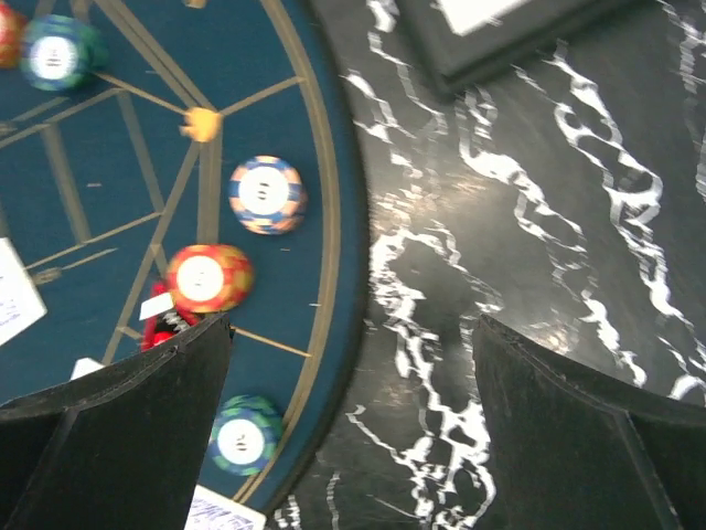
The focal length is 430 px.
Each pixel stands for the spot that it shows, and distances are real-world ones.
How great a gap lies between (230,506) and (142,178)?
22.0 centimetres

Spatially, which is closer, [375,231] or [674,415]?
[674,415]

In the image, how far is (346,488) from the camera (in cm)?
26.9

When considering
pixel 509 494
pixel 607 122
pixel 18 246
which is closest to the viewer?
pixel 509 494

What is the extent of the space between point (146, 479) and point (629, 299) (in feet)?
0.813

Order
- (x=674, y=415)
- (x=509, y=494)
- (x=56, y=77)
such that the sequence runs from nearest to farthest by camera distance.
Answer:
(x=674, y=415), (x=509, y=494), (x=56, y=77)

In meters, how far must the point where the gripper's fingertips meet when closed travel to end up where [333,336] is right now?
0.115

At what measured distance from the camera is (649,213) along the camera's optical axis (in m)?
0.235

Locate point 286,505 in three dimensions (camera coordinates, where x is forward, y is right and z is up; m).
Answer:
(0.276, -0.043, -0.151)

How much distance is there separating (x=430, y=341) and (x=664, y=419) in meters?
0.196

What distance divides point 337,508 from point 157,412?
0.214 metres

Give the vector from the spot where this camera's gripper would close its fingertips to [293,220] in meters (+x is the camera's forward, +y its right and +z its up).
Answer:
(0.107, -0.034, 0.049)

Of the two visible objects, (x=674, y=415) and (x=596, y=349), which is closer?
(x=674, y=415)

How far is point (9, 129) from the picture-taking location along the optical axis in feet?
0.982

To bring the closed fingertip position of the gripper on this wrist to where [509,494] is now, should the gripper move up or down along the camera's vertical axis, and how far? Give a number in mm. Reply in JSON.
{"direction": "down", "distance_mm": 39}

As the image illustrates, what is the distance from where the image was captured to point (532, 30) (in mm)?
212

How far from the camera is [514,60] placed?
0.237m

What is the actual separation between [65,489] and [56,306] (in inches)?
11.09

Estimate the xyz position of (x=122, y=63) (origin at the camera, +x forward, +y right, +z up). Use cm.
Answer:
(28.2, -15.2, 13.6)

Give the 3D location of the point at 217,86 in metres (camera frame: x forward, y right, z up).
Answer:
(0.270, -0.085, 0.115)

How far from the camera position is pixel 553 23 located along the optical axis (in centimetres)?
21.5

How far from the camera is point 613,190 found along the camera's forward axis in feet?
0.781

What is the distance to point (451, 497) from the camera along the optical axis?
0.846ft

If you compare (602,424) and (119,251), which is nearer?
(602,424)

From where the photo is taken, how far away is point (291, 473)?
10.64 inches

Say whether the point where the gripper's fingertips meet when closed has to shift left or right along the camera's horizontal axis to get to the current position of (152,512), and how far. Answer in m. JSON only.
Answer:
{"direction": "left", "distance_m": 0.042}

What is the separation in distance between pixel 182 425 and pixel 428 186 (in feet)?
0.630
